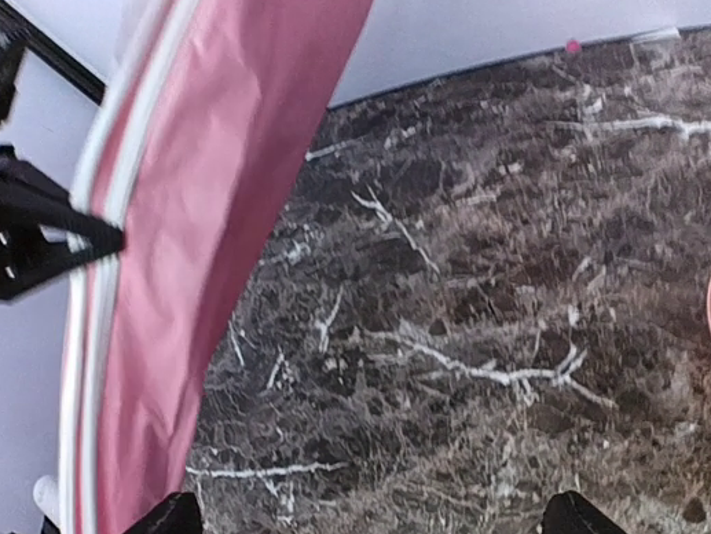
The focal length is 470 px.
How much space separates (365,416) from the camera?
1.270 feet

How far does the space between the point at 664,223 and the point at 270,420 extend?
1.306 ft

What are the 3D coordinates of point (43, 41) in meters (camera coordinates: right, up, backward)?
(-0.562, 0.406, -0.655)

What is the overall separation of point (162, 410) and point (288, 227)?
34.4 centimetres

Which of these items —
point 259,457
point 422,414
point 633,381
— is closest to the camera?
point 633,381

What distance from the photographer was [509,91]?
481 mm

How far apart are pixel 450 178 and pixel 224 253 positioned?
0.28 meters

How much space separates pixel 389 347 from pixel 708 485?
11.00 inches

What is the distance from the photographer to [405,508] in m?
0.33

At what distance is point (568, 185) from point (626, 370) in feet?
0.57

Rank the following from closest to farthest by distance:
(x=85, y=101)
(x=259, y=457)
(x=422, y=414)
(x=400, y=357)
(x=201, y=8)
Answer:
(x=201, y=8), (x=422, y=414), (x=400, y=357), (x=259, y=457), (x=85, y=101)

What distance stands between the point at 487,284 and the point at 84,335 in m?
0.30

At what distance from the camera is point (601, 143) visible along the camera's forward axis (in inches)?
15.01

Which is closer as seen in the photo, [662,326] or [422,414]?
[662,326]

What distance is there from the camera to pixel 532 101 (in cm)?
45.4

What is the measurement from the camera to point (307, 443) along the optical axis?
406mm

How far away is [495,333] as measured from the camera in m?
0.36

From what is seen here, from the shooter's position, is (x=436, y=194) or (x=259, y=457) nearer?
(x=259, y=457)

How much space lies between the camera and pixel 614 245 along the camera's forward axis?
0.33 m

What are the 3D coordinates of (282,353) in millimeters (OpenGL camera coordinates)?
(-76, -89, -478)

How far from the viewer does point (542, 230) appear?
0.38 meters

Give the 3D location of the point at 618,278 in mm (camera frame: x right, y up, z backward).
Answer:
(198, -8, -319)

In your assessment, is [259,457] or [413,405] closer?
[413,405]
